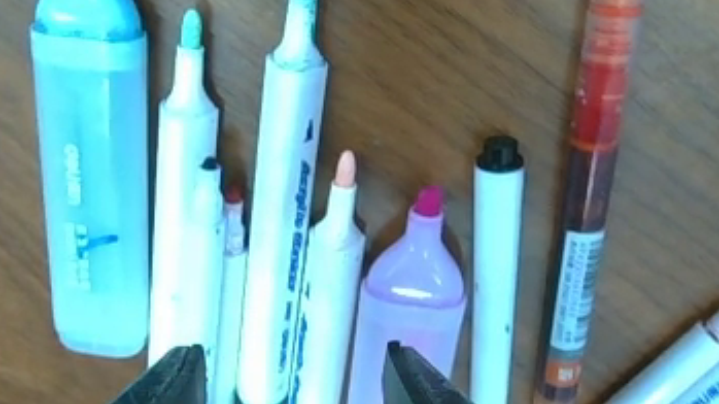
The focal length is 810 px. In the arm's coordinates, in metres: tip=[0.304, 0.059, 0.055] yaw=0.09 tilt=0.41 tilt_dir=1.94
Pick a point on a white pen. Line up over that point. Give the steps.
White pen: pixel (334, 256)
Spot straight below the gripper: (313, 268)
Error right in the image ≈ 0.004 m
Error up in the image ≈ 0.004 m
Image right, in the arm's axes = (cos(yaw), sin(yaw)) = (cos(0.09), sin(0.09)) = (0.996, 0.090)
Image up, in the arm's axes = (-sin(yaw), cos(yaw)) = (-0.090, 0.996)
Move = error right · image right + error up · image up = 0.004 · (0.996, 0.090) + 0.004 · (-0.090, 0.996) = (0.004, 0.004) m
Target = tip + move = (0.304, 0.059) + (0.004, 0.004) = (0.308, 0.063) m
Length of the move = √(0.004² + 0.004²) = 0.006 m
Lined up already (within 0.02 m)? 0.006 < 0.02, so yes
